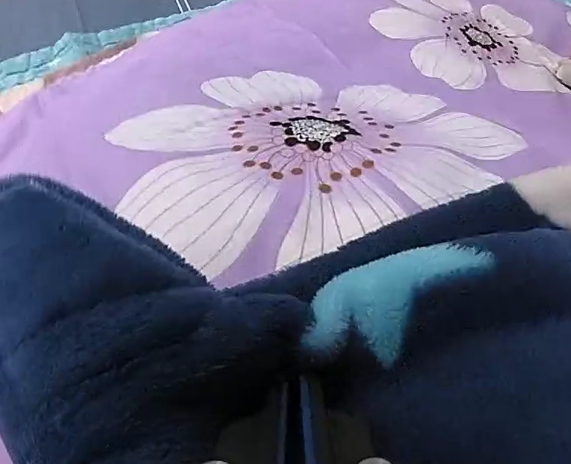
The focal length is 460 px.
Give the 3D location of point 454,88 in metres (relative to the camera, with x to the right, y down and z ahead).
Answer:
(0.147, -0.128, 0.373)

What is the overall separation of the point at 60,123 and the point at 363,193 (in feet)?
1.00

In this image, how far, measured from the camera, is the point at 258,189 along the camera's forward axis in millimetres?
205

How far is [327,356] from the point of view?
108mm

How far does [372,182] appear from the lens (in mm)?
203

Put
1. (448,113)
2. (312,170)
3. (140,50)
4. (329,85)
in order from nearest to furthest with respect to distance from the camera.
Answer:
(312,170)
(448,113)
(329,85)
(140,50)

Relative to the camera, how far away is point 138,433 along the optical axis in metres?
0.09

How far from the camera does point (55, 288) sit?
96mm

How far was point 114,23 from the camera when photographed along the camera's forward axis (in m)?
0.61

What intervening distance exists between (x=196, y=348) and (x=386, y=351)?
46 millimetres

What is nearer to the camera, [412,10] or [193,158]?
[193,158]

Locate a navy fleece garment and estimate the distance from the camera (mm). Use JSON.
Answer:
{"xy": [481, 367], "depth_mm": 100}

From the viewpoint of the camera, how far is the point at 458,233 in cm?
12.9

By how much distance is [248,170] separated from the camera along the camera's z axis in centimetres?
21.8

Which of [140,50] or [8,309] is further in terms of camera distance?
[140,50]

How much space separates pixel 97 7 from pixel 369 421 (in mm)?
700

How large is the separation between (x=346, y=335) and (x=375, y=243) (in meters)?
0.03

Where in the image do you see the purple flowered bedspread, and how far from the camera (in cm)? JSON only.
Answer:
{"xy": [160, 83], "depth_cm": 36.0}

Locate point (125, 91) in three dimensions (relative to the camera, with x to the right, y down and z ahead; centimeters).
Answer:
(-13.7, -12.2, 36.7)
